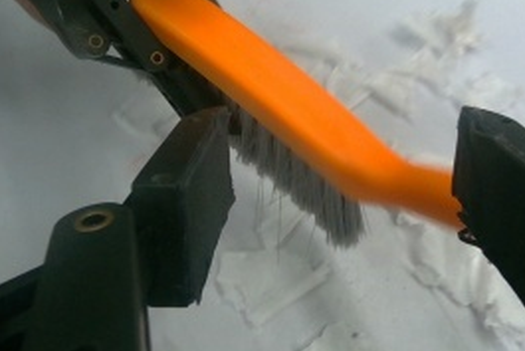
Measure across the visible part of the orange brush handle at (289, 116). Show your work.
Physical size: about 2.3 cm
Endpoints: (276, 136), (314, 83)
Apparent size = sqrt((314 - 276)^2 + (136 - 83)^2) = 65 px
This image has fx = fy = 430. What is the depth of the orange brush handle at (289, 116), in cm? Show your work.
Depth = focal length * physical size / apparent size = 430 * 2.3 / 65 = 15.2 cm
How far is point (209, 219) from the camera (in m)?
0.08
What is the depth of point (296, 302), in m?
0.22
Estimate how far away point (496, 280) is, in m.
0.23
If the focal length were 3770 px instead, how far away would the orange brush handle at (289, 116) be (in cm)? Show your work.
Depth = focal length * physical size / apparent size = 3770 * 2.3 / 65 = 133.4 cm
